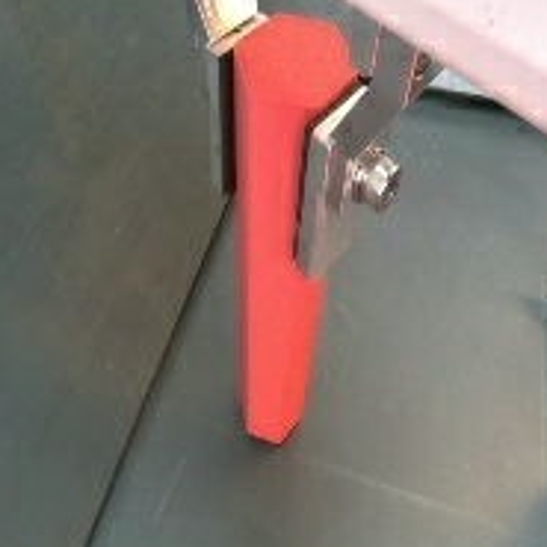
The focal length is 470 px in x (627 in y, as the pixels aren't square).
Point (456, 288) is at a depth of 0.287 metres.
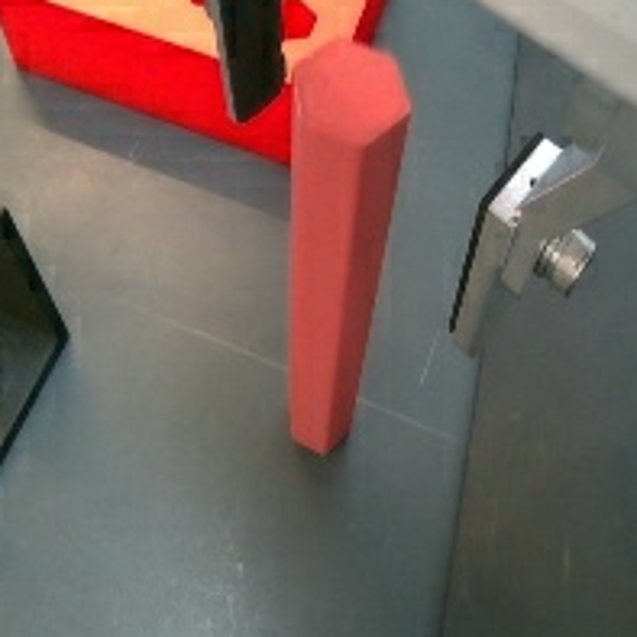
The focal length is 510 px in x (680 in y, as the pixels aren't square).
Point (21, 396) is at a depth of 0.245 metres.
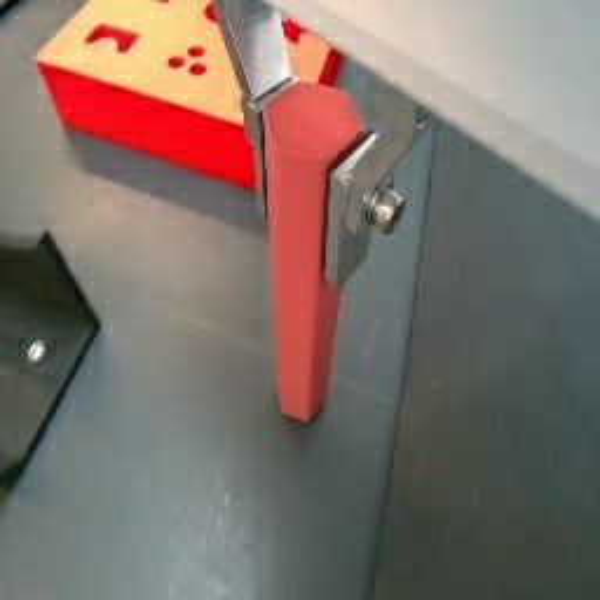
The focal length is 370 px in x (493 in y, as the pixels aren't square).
Point (261, 526) is at a depth of 0.208 metres.
